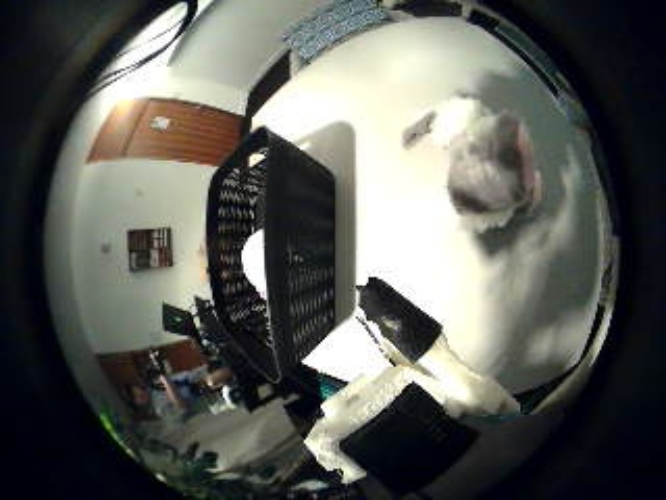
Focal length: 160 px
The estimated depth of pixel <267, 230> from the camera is 14.8 centimetres.
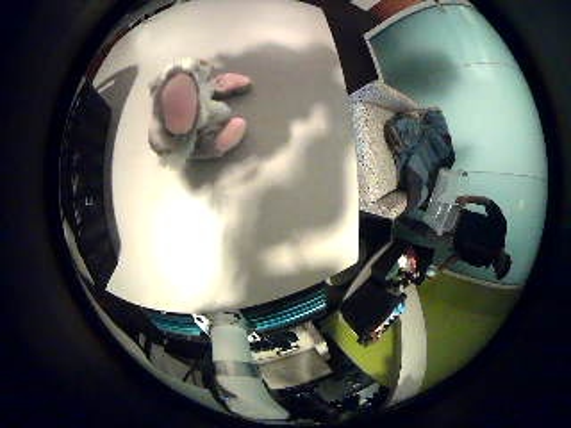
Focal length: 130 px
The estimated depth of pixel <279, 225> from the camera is 21.4 centimetres.
